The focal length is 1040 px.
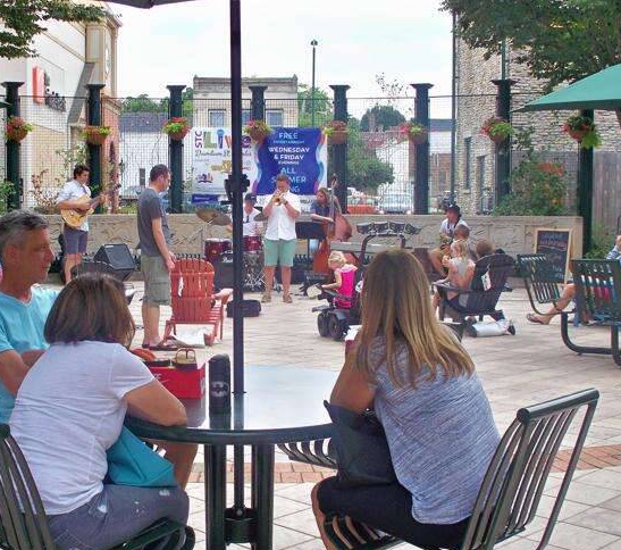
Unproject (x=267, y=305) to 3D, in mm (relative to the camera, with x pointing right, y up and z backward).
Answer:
(-578, -403, -13940)

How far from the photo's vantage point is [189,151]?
18988 millimetres

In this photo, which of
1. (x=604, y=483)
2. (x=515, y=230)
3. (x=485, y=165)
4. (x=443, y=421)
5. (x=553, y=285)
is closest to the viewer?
(x=443, y=421)

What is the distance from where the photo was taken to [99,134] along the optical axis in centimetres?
1852

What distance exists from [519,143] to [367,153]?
3442 millimetres

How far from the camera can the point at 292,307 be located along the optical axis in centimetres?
1367

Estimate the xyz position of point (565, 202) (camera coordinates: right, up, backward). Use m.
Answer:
(4.26, 1.20, -17.33)

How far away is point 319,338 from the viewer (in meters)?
10.8

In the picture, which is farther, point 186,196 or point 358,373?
point 186,196

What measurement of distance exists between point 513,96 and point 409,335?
1605 centimetres

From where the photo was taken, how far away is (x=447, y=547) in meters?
3.12

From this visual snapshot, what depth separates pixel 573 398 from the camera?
10.3ft

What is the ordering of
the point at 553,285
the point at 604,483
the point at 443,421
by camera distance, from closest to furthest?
1. the point at 443,421
2. the point at 604,483
3. the point at 553,285

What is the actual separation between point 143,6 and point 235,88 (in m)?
1.29

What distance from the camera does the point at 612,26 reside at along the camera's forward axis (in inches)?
703

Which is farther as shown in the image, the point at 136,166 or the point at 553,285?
the point at 136,166

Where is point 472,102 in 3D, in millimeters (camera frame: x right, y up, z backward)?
(4059, 4300, -25969)

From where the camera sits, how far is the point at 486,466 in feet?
10.4

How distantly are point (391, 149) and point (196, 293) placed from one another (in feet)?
31.1

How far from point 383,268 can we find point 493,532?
856mm

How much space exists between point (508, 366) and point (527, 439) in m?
6.17

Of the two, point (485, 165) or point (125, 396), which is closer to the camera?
point (125, 396)

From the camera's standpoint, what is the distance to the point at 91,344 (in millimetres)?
3170
